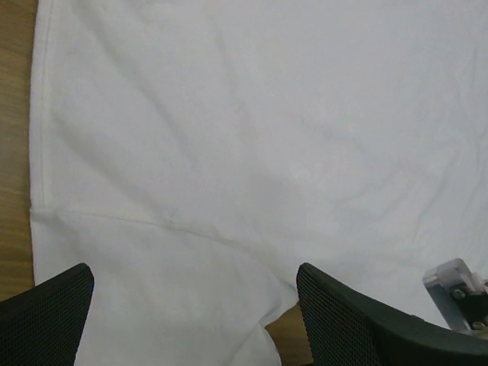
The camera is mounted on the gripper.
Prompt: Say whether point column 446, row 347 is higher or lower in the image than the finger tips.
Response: Point column 446, row 347 is lower in the image.

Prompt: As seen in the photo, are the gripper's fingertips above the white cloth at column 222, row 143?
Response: No.

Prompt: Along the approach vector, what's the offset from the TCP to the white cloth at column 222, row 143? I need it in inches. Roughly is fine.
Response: The white cloth at column 222, row 143: 6 inches.

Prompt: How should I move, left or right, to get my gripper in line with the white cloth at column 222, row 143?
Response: Going by the photo, right.

